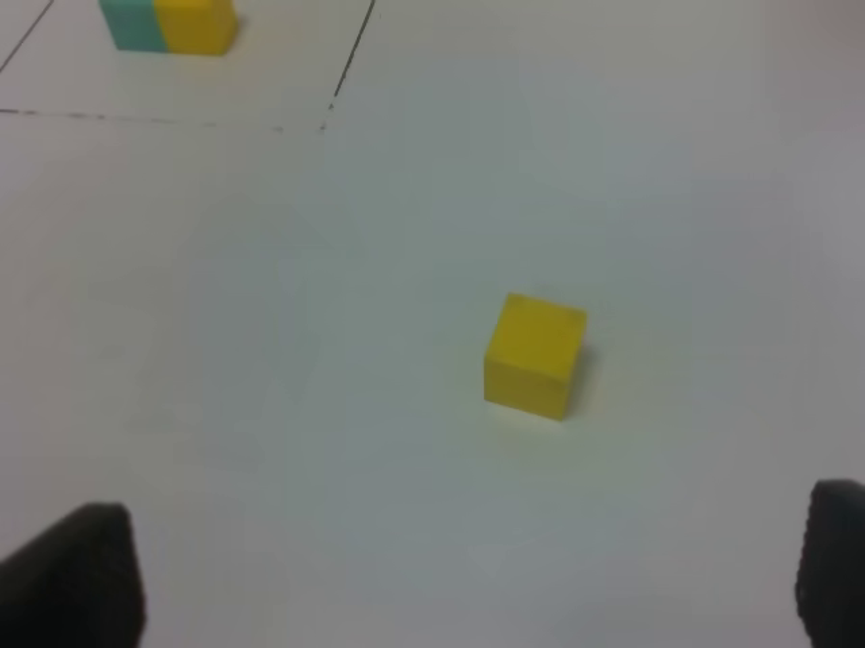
Question: I need the width of the yellow cube near <535, 355>.
Answer: Roughly 4.0 cm.

